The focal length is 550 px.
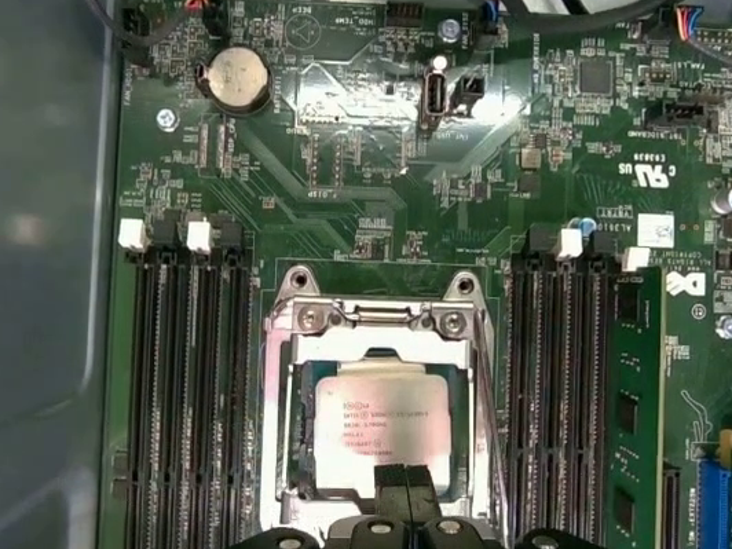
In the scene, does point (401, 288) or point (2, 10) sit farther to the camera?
point (401, 288)

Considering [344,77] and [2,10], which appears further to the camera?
[344,77]

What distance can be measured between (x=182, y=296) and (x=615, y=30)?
0.175m

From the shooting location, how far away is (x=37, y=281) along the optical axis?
0.145 meters

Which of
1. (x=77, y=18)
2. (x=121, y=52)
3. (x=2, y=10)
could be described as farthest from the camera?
(x=121, y=52)

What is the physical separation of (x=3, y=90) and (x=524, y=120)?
0.153 metres

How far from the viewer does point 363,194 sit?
184 mm

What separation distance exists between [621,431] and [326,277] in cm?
10.6

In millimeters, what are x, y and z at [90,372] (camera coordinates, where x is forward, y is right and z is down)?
(174, -88, 31)

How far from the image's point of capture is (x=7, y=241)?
132 millimetres

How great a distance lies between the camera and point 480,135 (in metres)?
0.186

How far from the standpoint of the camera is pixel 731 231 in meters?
0.184

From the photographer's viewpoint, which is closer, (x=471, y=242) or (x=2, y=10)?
(x=2, y=10)

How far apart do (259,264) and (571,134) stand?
116 millimetres

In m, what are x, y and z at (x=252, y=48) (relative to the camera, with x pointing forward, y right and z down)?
(0.179, -0.038, -0.075)

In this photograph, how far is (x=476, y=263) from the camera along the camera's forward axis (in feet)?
0.607

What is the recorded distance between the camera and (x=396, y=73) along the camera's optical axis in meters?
0.185

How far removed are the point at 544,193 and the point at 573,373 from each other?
2.42 inches

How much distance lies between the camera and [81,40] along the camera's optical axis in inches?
6.40

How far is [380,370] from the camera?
0.176 metres

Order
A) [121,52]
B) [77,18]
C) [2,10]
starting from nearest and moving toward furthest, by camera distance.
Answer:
[2,10] → [77,18] → [121,52]

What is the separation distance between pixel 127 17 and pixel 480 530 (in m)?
0.180

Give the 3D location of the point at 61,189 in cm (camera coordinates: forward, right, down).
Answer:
(15.5, -8.7, -2.4)
